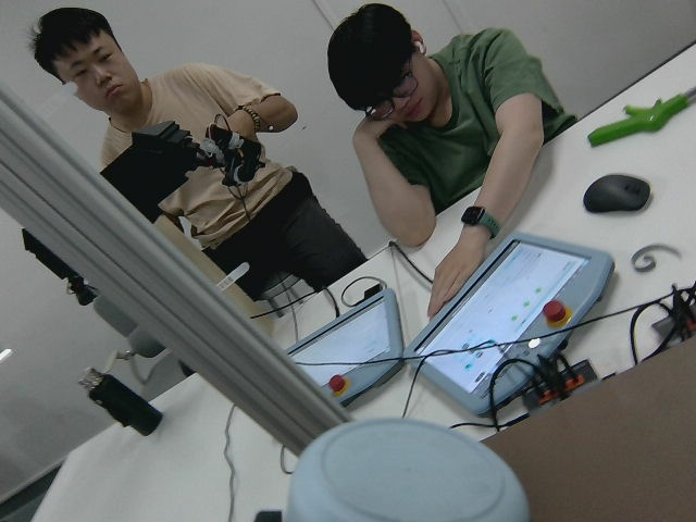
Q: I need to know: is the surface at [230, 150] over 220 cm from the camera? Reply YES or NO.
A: NO.
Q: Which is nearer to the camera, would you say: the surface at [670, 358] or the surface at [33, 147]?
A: the surface at [33, 147]
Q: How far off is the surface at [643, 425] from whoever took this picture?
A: About 44.8 cm.
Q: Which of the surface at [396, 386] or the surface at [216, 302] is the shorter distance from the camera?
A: the surface at [216, 302]
